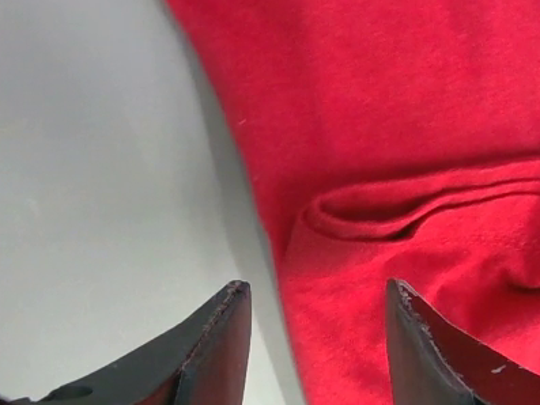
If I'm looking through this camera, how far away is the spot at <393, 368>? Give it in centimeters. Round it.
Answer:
13 cm
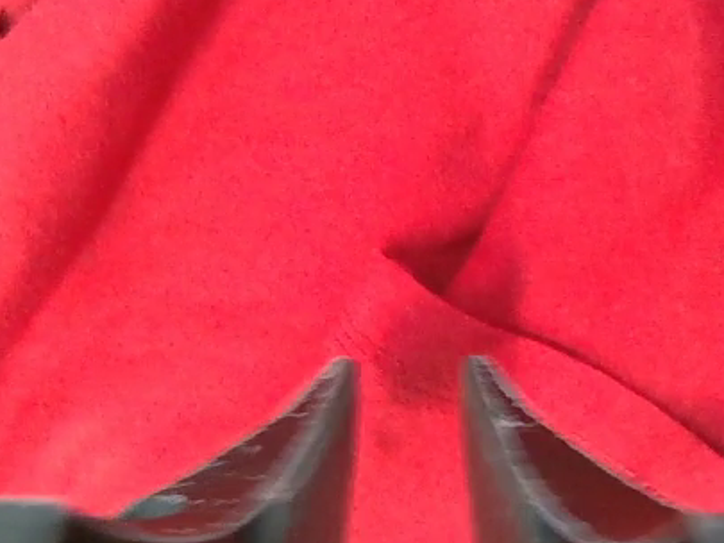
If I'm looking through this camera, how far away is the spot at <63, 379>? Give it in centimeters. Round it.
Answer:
20 cm
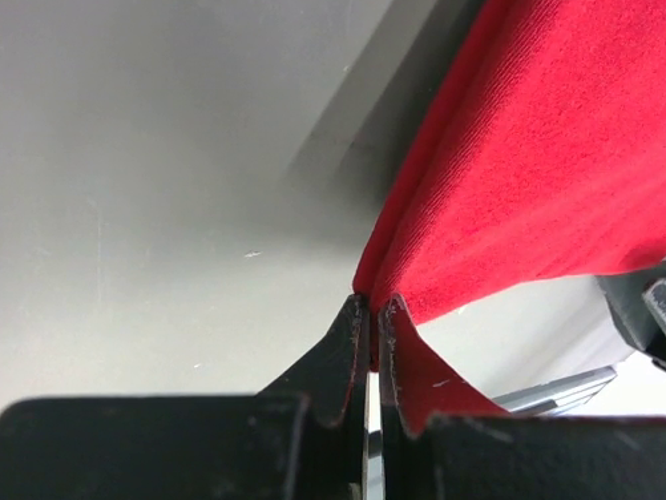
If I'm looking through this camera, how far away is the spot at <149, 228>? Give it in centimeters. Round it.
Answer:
13 cm
